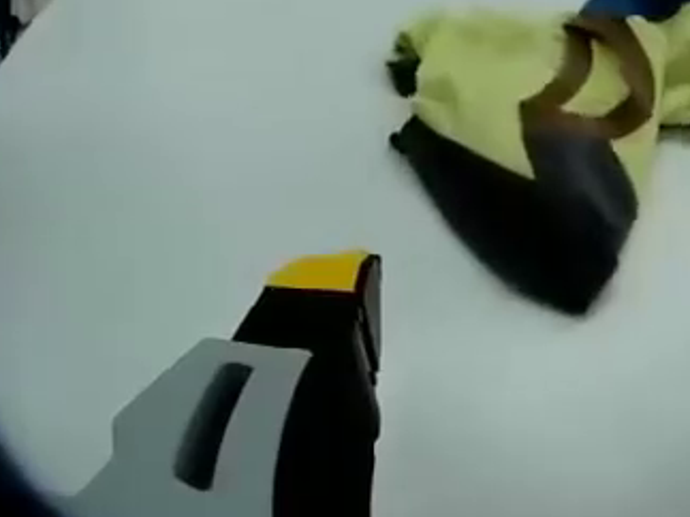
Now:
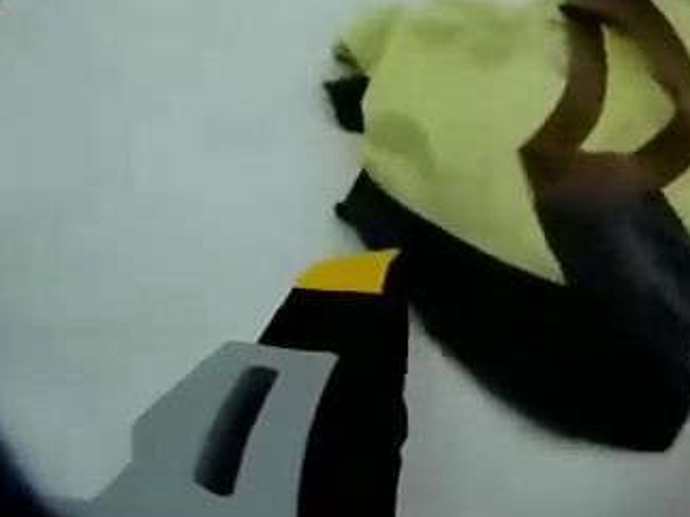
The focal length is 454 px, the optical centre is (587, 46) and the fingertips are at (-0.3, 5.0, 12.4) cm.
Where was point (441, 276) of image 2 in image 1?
[455, 176]
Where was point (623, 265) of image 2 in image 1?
[573, 174]
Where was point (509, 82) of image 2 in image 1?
[517, 68]
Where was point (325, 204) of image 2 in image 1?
[381, 140]
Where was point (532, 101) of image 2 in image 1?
[531, 80]
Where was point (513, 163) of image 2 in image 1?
[513, 110]
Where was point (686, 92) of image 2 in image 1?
[640, 84]
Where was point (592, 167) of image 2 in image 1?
[565, 119]
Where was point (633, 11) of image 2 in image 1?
[616, 31]
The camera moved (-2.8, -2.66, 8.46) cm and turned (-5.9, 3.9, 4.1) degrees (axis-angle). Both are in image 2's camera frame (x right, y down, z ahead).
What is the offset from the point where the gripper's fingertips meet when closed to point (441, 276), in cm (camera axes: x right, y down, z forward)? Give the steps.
In image 1: (455, 176)
Lens distortion: too large to triangulate
Estimated depth ≈ 13.1 cm
Right of the camera ≈ -4.8 cm
Down from the camera ≈ 7.6 cm
From the fingertips = (right, down, depth) - fingertips = (-4.8, 7.6, 13.1) - (-0.3, 5.0, 12.4) = (-4.5, 2.6, 0.7) cm
Between the fingers? no
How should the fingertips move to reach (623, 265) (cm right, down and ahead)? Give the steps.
In image 1: (573, 174)
Lens distortion: too large to triangulate
Estimated depth ≈ 12.3 cm
Right of the camera ≈ 1.1 cm
Down from the camera ≈ 6.5 cm
From the fingertips = (right, down, depth) - fingertips = (1.1, 6.5, 12.3) - (-0.3, 5.0, 12.4) = (1.4, 1.5, -0.1) cm
Between the fingers? maybe
